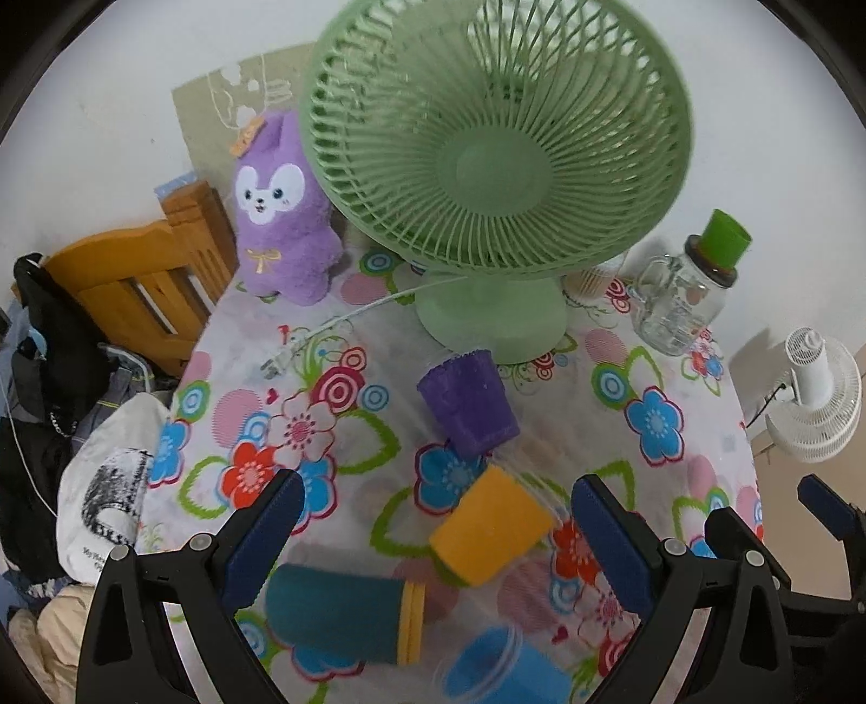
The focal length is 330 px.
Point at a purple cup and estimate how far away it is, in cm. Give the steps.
Pixel: (468, 404)
Edges: (447, 359), (495, 447)
Span in pixels = √((495 − 447)² + (447 − 359)²) = 100 px
True span ≈ 7.6 cm
Depth = focal length × true span / span in pixels = 330 × 7.6 / 100 = 25.1 cm
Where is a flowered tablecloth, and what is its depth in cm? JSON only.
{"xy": [677, 390], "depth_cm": 32.7}
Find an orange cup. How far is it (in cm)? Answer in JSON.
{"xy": [489, 527], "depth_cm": 20.0}
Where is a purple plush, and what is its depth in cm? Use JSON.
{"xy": [281, 216], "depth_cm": 28.4}
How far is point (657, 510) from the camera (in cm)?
25.4
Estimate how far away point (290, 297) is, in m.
0.363
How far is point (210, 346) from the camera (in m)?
0.338
